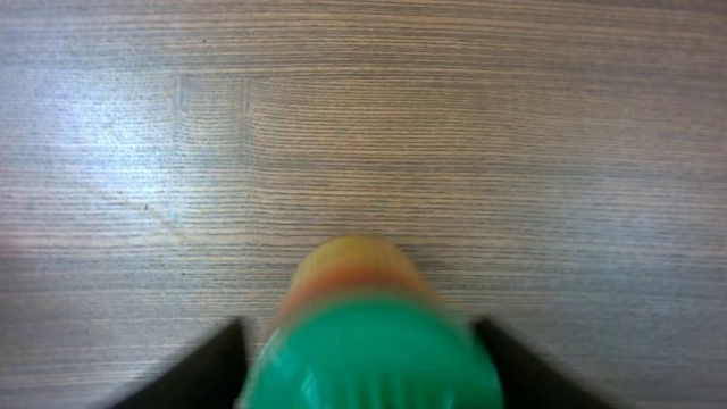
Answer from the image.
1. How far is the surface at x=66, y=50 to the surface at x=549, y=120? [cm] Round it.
About 27 centimeters
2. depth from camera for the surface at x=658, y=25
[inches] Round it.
About 9 inches
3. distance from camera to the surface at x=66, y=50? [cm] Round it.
About 20 centimeters
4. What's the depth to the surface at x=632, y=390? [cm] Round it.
About 22 centimeters
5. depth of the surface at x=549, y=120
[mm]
About 216 millimeters
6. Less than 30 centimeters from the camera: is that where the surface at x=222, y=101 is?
Yes
